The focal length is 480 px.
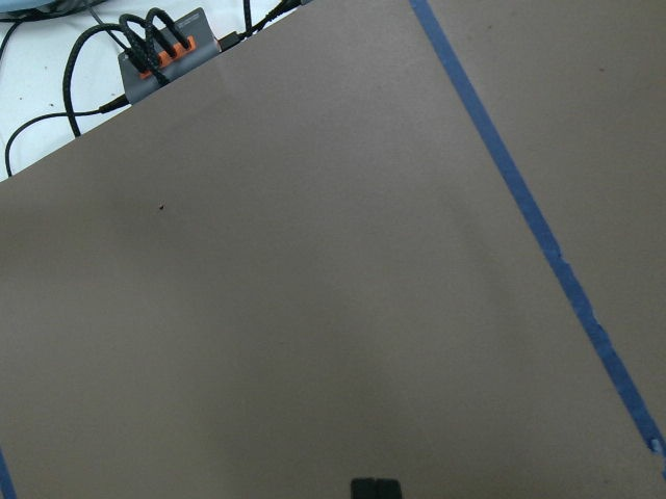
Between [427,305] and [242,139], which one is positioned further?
[242,139]

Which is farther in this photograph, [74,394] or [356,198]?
[74,394]

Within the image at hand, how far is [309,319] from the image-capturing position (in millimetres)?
310

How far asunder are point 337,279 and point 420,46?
0.532ft

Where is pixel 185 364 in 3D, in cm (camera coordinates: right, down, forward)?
(-9.9, 7.8, 32.2)

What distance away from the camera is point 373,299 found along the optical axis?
30.4 centimetres

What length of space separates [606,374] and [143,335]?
0.292 metres

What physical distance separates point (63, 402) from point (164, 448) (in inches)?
3.23

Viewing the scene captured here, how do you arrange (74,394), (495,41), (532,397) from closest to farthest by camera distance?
(532,397) < (495,41) < (74,394)

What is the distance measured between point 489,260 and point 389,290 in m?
0.064

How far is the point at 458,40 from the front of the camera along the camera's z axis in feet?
1.022

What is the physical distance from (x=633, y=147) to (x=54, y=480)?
0.434m

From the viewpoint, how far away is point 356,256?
0.309 meters

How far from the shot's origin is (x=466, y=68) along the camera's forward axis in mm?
308

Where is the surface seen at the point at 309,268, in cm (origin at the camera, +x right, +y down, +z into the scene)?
(-1.6, 1.4, 31.4)

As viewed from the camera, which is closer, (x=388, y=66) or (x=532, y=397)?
(x=532, y=397)

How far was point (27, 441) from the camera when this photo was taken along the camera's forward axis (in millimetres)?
337

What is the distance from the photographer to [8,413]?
0.342m

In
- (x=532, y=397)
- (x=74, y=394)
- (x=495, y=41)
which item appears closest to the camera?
(x=532, y=397)

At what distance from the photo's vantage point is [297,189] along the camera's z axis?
32.1 centimetres

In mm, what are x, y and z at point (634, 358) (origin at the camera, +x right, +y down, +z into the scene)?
(171, 63, 273)

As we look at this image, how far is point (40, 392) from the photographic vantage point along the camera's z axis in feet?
1.112

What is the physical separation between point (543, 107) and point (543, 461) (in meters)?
0.211
